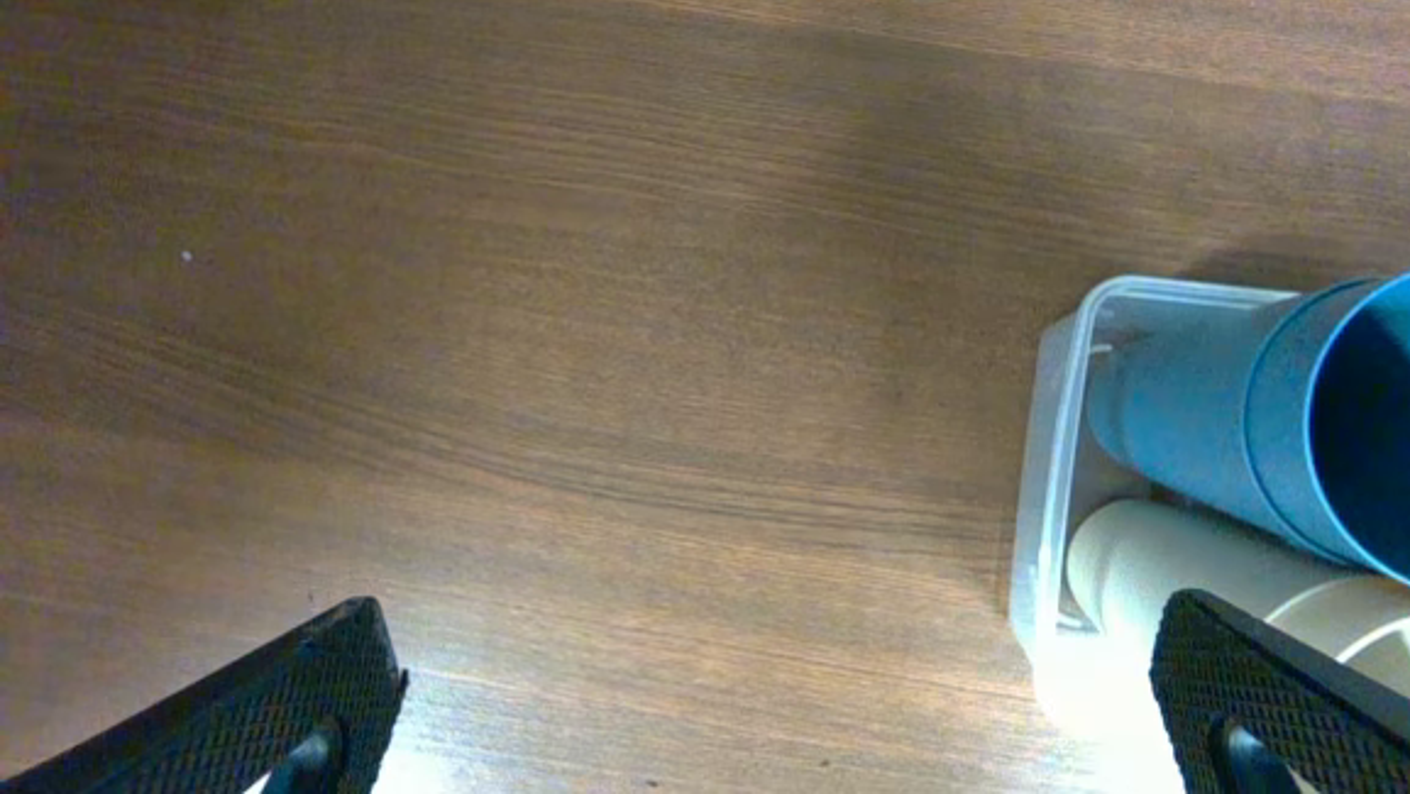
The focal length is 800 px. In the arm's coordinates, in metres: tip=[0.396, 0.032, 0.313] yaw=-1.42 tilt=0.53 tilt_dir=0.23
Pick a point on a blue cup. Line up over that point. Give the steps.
Blue cup: pixel (1394, 414)
Going straight down, the gripper lands at: (807, 467)
Error right in the picture ~ 0.198 m
Error up in the picture ~ 0.030 m
Picture right, in the arm's axes = (cos(yaw), sin(yaw)) = (cos(-1.42), sin(-1.42)) = (0.150, -0.989)
Picture up, in the arm's axes = (-sin(yaw), cos(yaw)) = (0.989, 0.150)
Move = error right * picture right + error up * picture up = 0.198 * (0.150, -0.989) + 0.030 * (0.989, 0.150) = (0.059, -0.191) m
Goal = tip + move = (0.396, 0.032) + (0.059, -0.191) = (0.455, -0.159) m
Length of the move = sqrt(0.059**2 + (-0.191)**2) = 0.200 m
Lined up before the move (within 0.02 m)? 0.200 >= 0.02, so no
